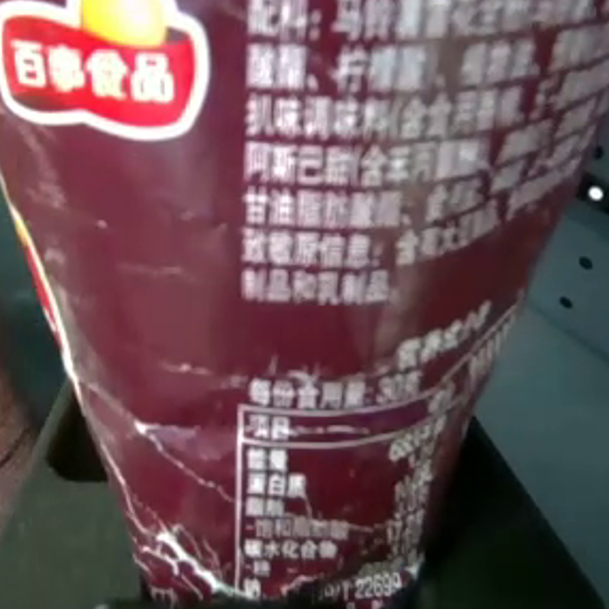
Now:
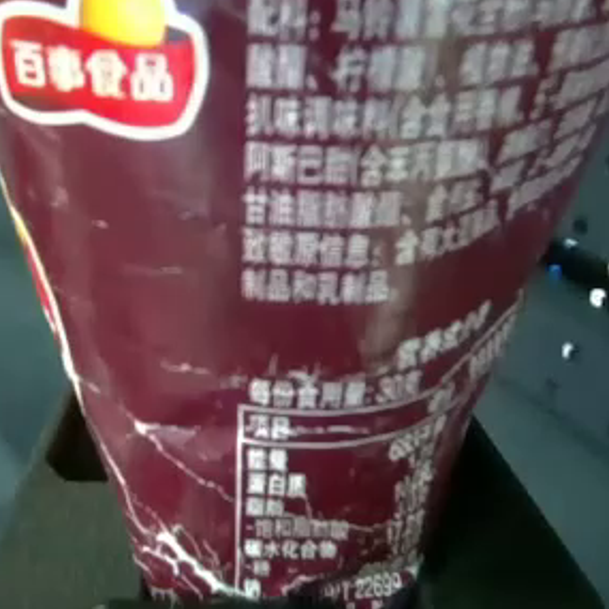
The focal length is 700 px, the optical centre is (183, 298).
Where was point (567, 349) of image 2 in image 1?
out of view
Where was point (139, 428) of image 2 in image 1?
on the gripper
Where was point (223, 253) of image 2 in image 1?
on the gripper
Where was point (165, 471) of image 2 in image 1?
on the gripper
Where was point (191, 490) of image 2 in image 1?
on the gripper
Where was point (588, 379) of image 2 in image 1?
out of view
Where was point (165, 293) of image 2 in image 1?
on the gripper
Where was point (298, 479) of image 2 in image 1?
on the gripper
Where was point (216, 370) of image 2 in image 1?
on the gripper
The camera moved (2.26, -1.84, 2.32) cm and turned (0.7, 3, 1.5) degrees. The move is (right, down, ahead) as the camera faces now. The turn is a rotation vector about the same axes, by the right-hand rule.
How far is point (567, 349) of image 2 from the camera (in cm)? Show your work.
Same point in image 1: out of view, so can't triangulate
Estimated depth ≈ 25.2 cm
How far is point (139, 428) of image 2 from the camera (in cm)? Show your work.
Same point in image 1: it moves with the camera, so can't triangulate
Estimated depth ≈ 5.9 cm
